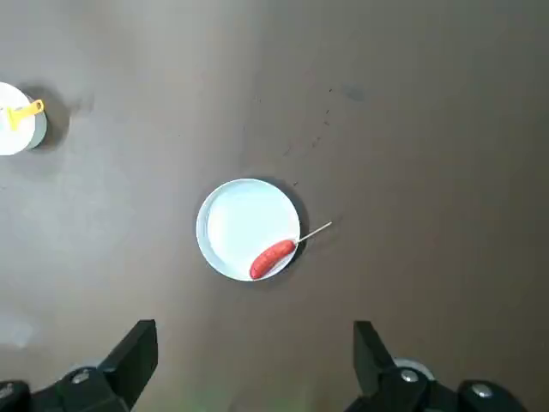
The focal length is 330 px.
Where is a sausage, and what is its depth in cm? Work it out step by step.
Pixel: (280, 249)
Edge pixels: (251, 274), (290, 240)
Apparent span = √((290 - 251)² + (274 - 240)²) = 52 px
Actual span ≈ 9.2 cm
Depth = focal length · actual span / apparent span = 330 · 9.2 / 52 = 58.4 cm
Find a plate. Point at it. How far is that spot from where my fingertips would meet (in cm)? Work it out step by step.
Where the fingertips would meet: at (257, 323), depth ≈ 15.6 cm
Plate: at (246, 215), depth ≈ 59.2 cm
Ahead = object depth - fingertip depth = 59.2 - 15.6 = 43.6 cm
Right of the fingertips ≈ -4.3 cm
Down from the fingertips ≈ -4.1 cm
Total distance = √(ahead² + right² + down²) = √(43.6² + (-4.3)² + (-4.1)²) = 44.0 cm
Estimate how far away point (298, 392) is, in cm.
63.5
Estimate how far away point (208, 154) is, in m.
0.587
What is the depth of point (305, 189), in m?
0.587
